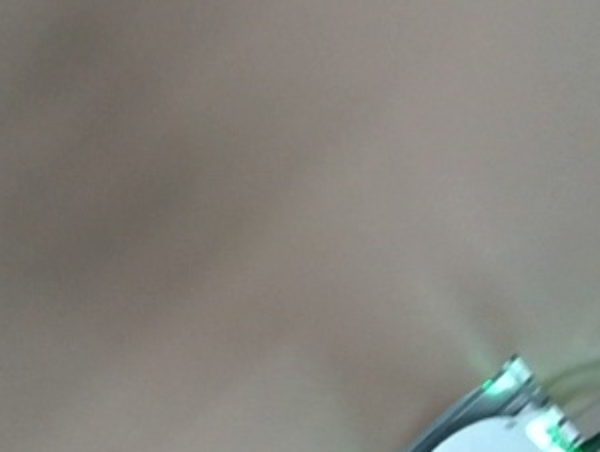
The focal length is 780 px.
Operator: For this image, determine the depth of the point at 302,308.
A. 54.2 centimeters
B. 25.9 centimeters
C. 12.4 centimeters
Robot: A.
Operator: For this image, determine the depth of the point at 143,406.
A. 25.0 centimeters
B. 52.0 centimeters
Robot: B.
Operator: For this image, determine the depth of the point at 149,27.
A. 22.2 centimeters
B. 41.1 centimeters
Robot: B.
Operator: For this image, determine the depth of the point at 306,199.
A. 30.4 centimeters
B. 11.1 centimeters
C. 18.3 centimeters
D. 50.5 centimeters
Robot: D.
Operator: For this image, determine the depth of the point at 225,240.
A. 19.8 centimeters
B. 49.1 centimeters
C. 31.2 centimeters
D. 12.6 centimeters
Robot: B.
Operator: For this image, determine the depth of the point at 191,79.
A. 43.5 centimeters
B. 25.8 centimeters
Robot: A.
